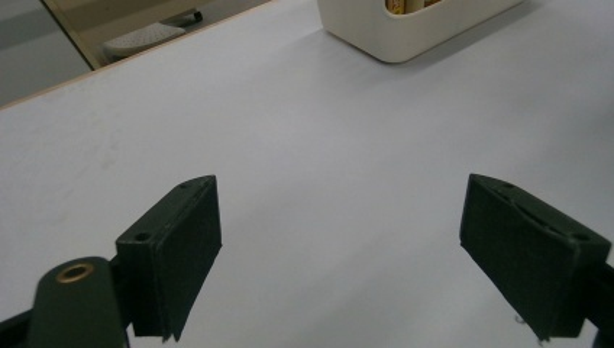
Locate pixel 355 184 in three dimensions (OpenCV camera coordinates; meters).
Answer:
(0.032, 0.007, 0.212)

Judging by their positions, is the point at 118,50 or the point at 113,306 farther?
the point at 118,50

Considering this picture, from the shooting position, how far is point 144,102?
0.318 m

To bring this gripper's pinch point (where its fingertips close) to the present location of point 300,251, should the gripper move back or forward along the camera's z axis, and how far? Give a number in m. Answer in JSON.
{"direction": "forward", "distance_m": 0.072}

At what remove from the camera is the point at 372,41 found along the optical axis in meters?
0.290

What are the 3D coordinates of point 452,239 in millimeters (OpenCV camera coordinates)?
(82, 37, 176)

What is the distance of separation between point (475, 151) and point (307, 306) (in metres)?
0.152

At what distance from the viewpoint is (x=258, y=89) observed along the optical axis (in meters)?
0.304

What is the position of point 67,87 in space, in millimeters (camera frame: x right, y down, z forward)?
(-280, -101, 363)

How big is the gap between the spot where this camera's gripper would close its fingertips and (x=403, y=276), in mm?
82

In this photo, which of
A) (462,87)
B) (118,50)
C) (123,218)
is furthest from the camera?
(118,50)

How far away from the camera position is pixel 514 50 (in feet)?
0.941

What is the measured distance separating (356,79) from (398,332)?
8.56 inches

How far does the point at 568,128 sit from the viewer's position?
0.713 ft

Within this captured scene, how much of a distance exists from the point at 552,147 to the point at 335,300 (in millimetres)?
177

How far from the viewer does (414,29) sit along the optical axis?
0.874 feet

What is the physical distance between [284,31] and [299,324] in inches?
13.09

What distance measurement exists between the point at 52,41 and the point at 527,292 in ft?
4.760

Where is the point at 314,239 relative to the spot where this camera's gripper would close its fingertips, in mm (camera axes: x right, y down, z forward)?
(-5, 32, 75)

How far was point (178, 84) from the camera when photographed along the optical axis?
1.086 ft

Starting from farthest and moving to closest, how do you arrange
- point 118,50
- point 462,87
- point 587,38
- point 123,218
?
1. point 118,50
2. point 587,38
3. point 462,87
4. point 123,218

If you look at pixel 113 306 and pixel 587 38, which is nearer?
pixel 113 306

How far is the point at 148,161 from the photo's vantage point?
0.258m

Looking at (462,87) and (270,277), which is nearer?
(270,277)

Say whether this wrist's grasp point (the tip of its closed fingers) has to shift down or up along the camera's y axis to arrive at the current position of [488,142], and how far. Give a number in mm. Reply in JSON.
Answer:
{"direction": "up", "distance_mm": 29}

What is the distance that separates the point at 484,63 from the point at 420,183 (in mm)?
156

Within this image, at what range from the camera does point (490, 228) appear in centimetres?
8.3
